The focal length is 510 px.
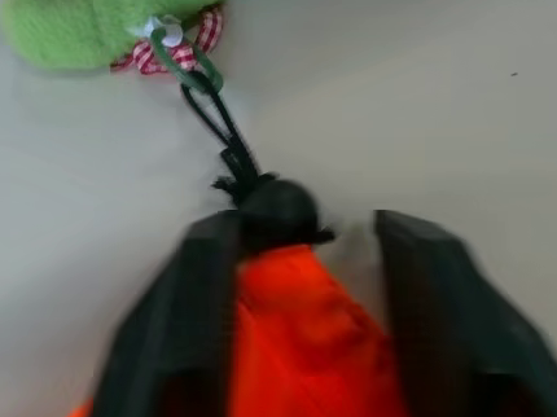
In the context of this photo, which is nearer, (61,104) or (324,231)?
(324,231)

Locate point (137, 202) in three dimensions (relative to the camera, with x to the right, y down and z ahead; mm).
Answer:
(-34, -1, 125)

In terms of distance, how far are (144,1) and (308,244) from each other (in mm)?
82

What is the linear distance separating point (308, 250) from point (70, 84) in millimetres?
95

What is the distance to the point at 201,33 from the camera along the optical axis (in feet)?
0.483

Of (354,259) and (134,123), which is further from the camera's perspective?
(134,123)

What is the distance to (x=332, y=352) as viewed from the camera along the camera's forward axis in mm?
93

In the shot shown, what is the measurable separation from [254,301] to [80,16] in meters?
0.094

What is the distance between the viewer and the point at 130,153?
0.443 ft

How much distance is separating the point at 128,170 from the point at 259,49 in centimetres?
5.0

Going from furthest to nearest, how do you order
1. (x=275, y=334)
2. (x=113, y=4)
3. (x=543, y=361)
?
(x=113, y=4) > (x=275, y=334) > (x=543, y=361)

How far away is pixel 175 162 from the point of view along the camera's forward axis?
129 millimetres

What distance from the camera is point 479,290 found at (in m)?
0.077

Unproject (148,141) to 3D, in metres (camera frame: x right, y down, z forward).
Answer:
(-0.035, -0.018, 0.136)

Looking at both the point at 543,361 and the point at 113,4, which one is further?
the point at 113,4

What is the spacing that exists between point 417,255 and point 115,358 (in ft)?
0.162

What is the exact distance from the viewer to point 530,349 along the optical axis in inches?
2.83

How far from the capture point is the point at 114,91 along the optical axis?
0.149 meters

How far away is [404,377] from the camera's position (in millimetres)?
88

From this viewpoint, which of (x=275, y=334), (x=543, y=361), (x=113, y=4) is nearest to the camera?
(x=543, y=361)

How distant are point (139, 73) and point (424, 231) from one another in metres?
0.098

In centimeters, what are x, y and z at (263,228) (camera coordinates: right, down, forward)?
(-0.3, 0.4, 11.3)

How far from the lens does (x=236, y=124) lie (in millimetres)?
127
